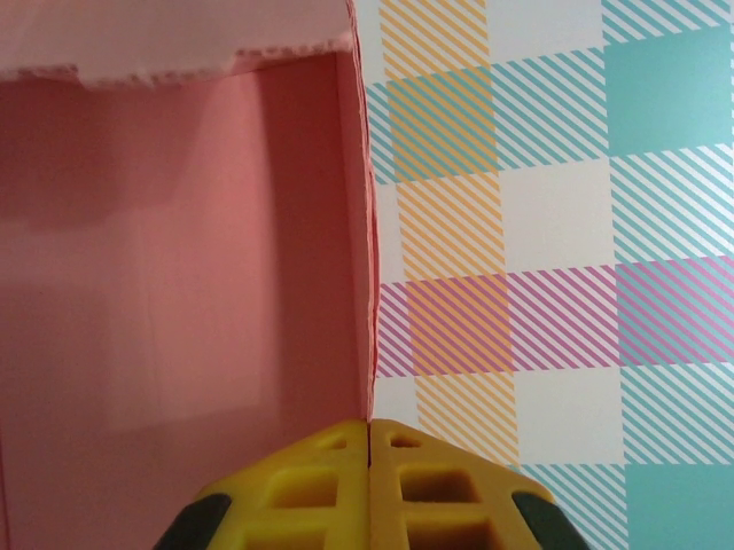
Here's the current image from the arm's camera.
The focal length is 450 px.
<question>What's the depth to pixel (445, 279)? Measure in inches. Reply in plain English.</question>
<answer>15.5 in from the camera.</answer>
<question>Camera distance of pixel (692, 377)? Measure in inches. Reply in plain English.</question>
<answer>Somewhere near 14.5 in.</answer>
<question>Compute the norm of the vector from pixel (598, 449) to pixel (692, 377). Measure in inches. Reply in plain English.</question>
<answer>Around 3.8 in.</answer>
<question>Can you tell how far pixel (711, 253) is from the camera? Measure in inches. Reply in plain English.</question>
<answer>It's roughly 14.0 in from the lens.</answer>
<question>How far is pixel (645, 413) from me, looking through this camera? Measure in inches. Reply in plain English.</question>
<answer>14.9 in from the camera.</answer>
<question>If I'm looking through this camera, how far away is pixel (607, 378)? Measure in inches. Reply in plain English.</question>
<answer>It's 15.0 in away.</answer>
